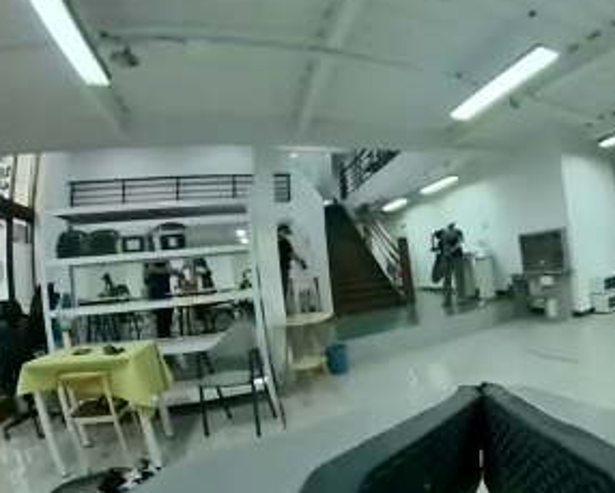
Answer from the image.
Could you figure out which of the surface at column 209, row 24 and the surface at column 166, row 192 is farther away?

The surface at column 166, row 192.

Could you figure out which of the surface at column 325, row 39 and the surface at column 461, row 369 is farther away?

The surface at column 461, row 369.

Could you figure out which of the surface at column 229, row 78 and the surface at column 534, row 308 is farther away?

The surface at column 534, row 308.

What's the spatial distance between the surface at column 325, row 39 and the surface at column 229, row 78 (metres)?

Roughly 1.09 metres.

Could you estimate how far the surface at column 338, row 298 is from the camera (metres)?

Roughly 5.87 metres.

